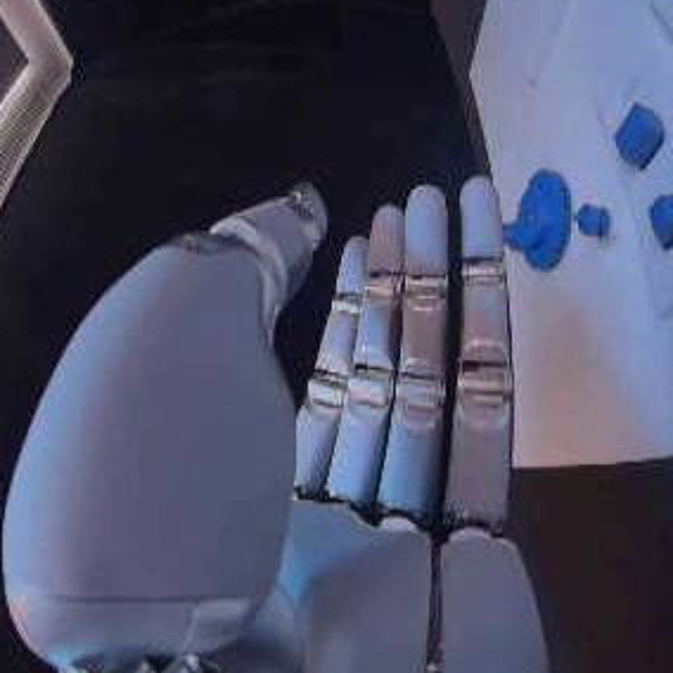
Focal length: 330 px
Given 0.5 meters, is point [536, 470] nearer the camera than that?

Yes

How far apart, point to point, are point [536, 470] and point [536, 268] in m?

0.126

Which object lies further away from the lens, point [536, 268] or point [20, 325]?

point [20, 325]

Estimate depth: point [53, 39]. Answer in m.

0.830

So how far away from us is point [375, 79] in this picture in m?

0.615

